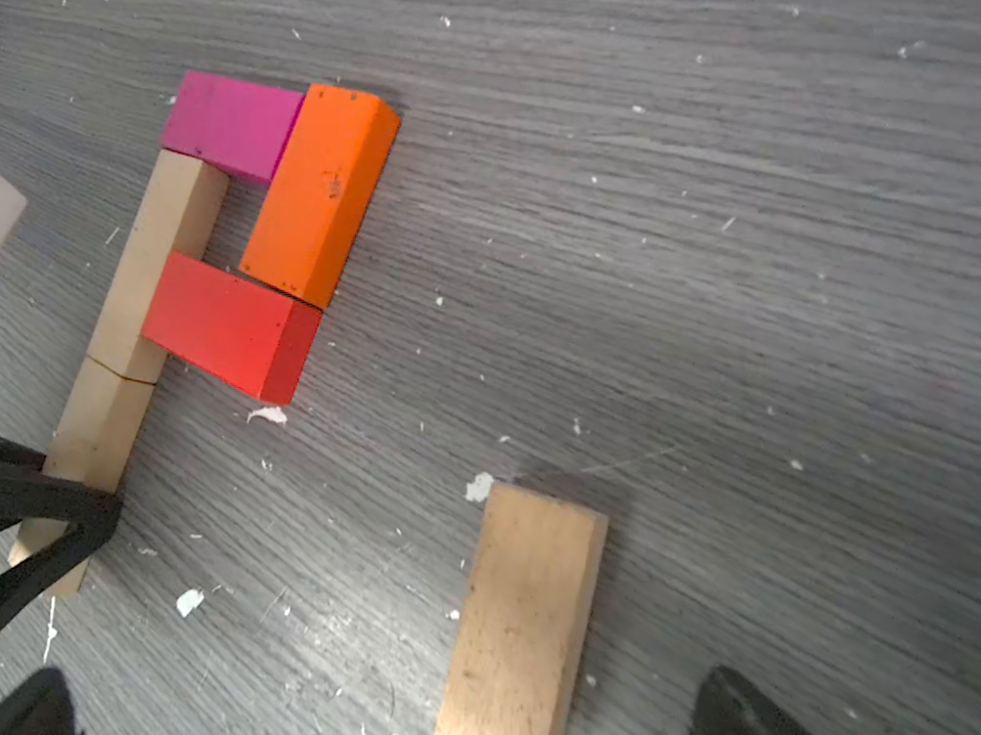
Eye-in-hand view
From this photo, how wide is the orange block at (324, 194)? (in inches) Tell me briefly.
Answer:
The estimated width of the orange block at (324, 194) is 1.2 inches.
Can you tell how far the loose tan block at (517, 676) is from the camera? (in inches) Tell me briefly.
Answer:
Along the camera's viewing axis, the loose tan block at (517, 676) is 5.4 inches out.
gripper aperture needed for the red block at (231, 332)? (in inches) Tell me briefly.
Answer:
The real-world width of the red block at (231, 332) is close to 1.2 inches.
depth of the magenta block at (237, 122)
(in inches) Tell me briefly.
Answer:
The estimated depth of the magenta block at (237, 122) from the camera is 8.7 inches.
